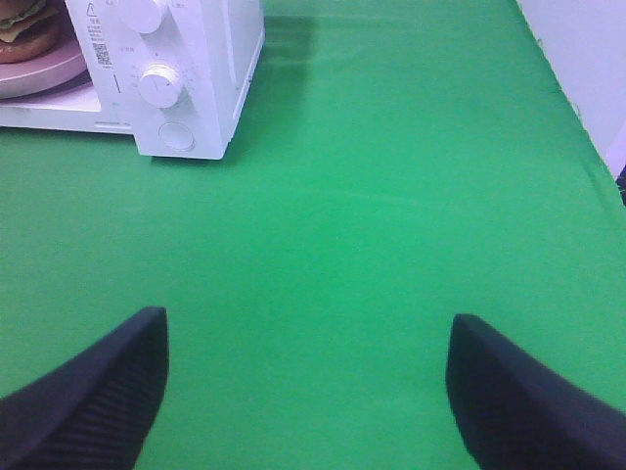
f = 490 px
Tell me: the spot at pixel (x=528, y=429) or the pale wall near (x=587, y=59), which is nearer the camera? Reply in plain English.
Of the pale wall near (x=587, y=59) and the spot at pixel (x=528, y=429), the one nearer the lens is the spot at pixel (x=528, y=429).
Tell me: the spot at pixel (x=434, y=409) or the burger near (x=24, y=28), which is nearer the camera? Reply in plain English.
Of the burger near (x=24, y=28) and the spot at pixel (x=434, y=409), the one nearer the lens is the spot at pixel (x=434, y=409).
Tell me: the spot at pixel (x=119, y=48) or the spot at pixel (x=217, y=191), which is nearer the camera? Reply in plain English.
Of the spot at pixel (x=217, y=191) and the spot at pixel (x=119, y=48), the one nearer the lens is the spot at pixel (x=119, y=48).
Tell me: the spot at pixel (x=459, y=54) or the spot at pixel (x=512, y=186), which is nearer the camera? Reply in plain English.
Of the spot at pixel (x=512, y=186) and the spot at pixel (x=459, y=54), the one nearer the lens is the spot at pixel (x=512, y=186).
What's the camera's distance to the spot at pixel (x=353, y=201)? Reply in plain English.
The spot at pixel (x=353, y=201) lies at roughly 50.6 cm from the camera.
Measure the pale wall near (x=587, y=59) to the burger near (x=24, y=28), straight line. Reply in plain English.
The actual distance between the pale wall near (x=587, y=59) and the burger near (x=24, y=28) is close to 66.4 cm.
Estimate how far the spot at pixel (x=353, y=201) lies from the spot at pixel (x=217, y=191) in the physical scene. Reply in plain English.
The 3D distance between the spot at pixel (x=217, y=191) and the spot at pixel (x=353, y=201) comes to 14.3 cm.
